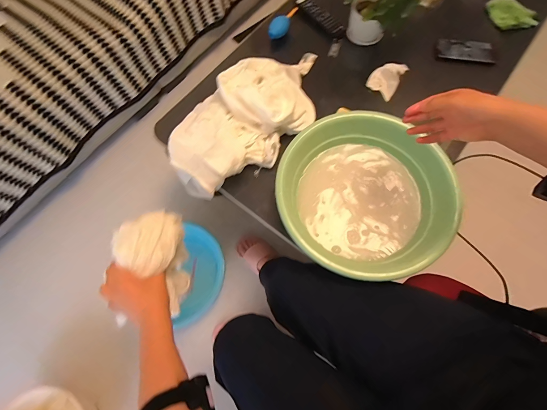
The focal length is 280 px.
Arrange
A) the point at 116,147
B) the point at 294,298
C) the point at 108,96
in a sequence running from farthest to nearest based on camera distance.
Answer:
the point at 116,147 > the point at 108,96 > the point at 294,298

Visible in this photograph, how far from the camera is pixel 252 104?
0.639m

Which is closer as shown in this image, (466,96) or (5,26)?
(466,96)

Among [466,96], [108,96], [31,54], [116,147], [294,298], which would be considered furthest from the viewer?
[116,147]

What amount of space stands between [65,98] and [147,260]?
845 millimetres

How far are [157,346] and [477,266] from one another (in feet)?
2.138

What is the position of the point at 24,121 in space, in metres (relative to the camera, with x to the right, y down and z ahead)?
(-0.793, -0.266, 0.877)

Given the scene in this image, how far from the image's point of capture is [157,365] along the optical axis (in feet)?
1.074

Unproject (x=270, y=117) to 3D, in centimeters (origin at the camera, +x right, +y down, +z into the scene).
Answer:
(-0.7, -20.0, 63.1)

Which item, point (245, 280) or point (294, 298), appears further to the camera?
point (245, 280)

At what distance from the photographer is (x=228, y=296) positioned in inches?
40.85

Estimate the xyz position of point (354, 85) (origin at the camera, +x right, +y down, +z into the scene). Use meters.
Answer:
(0.225, -0.333, 0.766)

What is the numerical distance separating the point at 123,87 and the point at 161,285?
947 millimetres

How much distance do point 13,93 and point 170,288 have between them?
0.886 metres

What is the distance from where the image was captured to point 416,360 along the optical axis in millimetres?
416

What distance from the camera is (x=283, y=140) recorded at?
730 mm

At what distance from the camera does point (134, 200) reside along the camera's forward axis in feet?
4.703

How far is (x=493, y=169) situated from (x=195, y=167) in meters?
0.635

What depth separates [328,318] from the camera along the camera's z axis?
470mm

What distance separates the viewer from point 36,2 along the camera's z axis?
3.173ft

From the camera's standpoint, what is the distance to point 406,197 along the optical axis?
1.970 feet

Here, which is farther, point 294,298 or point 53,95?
point 53,95

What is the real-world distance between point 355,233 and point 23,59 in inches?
44.89
